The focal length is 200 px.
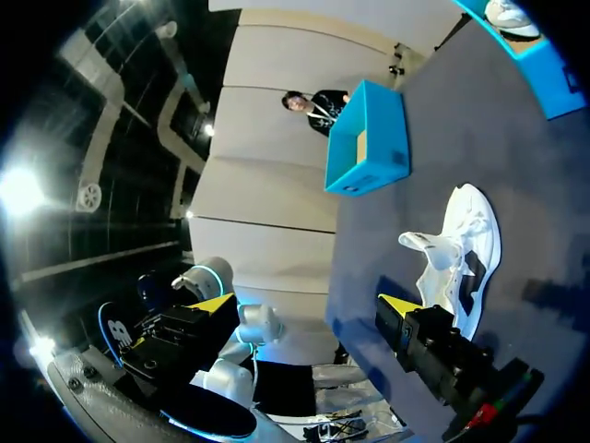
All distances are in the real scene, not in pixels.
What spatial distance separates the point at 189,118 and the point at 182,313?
561.6cm

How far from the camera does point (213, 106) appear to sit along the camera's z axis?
383.6 centimetres

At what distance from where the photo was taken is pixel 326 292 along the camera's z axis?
205.1 centimetres

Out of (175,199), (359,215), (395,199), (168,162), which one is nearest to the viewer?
(395,199)

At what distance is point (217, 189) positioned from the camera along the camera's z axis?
1.684 metres

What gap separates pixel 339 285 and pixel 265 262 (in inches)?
43.47

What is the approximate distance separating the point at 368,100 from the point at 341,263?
0.699 m

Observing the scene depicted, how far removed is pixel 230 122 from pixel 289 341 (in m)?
2.499

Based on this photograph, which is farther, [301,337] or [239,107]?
[301,337]

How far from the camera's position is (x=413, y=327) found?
67mm

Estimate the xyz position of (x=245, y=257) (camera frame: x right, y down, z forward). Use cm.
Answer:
(-59.7, 29.8, 179.2)

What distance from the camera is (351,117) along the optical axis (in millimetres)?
665

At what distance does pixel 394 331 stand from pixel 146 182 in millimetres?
4802

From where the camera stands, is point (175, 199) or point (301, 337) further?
point (175, 199)

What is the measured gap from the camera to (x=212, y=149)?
1.784 m

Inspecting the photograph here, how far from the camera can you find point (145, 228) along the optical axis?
11.000ft

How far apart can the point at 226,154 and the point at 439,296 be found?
209.6cm

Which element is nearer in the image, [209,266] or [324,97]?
[209,266]

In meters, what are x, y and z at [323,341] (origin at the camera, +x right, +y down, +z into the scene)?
(0.187, 1.397, 2.066)

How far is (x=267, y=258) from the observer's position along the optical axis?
5.952 feet

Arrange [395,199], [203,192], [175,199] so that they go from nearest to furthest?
[395,199], [203,192], [175,199]

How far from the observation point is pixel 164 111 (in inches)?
111.96

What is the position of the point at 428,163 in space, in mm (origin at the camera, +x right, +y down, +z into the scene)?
(294, -154, 391)
